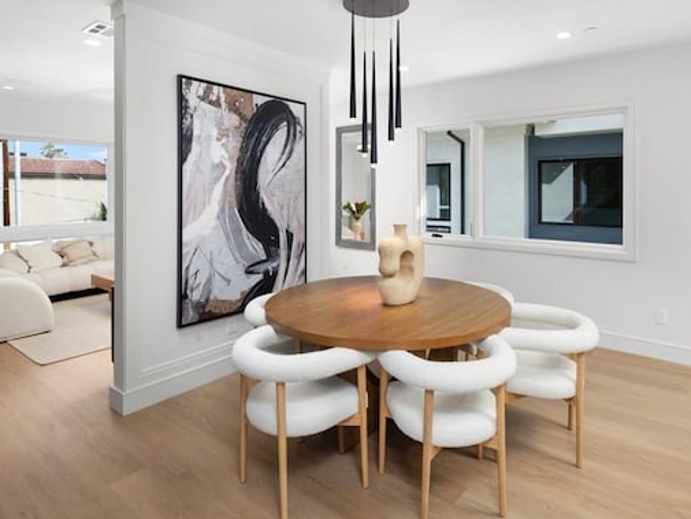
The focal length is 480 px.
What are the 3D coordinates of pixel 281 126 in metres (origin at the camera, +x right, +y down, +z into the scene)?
(-0.51, -1.07, 3.94)

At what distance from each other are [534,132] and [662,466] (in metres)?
3.55

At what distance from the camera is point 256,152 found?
3.76m

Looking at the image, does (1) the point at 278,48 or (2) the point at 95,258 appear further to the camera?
(2) the point at 95,258

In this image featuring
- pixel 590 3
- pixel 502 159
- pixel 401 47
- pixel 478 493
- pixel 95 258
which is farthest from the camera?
pixel 95 258

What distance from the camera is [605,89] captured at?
3904 mm

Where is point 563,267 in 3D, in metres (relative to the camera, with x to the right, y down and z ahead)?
(1.98, 0.07, 4.24)

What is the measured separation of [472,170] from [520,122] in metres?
0.66

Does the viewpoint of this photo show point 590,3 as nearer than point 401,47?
Yes

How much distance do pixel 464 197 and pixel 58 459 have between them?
13.4 ft

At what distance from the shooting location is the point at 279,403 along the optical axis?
76.8 inches

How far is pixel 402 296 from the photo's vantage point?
8.29ft

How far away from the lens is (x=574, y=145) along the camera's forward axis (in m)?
4.85

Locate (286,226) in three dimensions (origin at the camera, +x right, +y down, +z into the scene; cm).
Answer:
(-49, -28, 408)

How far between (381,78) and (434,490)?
12.5 ft

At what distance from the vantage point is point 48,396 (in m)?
3.39

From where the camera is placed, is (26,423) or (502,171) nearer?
(26,423)

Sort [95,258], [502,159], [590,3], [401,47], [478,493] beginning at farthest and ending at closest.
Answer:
[95,258], [502,159], [401,47], [590,3], [478,493]

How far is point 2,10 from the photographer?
3192mm

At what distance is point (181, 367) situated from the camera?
11.3 feet

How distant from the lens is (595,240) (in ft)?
15.2

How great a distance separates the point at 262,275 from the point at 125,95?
5.21ft

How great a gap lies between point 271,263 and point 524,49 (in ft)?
8.67
